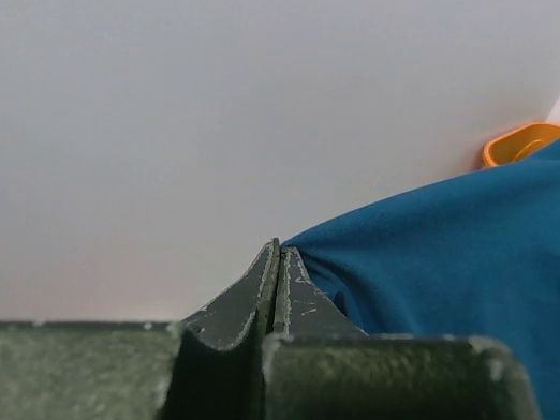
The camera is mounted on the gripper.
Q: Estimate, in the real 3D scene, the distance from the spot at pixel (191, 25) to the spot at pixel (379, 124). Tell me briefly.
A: Roughly 32.1 centimetres.
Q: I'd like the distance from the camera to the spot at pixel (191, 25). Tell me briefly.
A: I'd say 37.5 centimetres.
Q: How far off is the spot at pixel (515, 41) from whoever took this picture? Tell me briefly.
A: I'd say 65.6 centimetres.
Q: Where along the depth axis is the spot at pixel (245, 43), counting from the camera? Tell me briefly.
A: I'd say 41.3 centimetres.
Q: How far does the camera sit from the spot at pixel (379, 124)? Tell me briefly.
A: Approximately 60.3 centimetres.
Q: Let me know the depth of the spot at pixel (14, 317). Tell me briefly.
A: Somewhere near 47.1 centimetres.
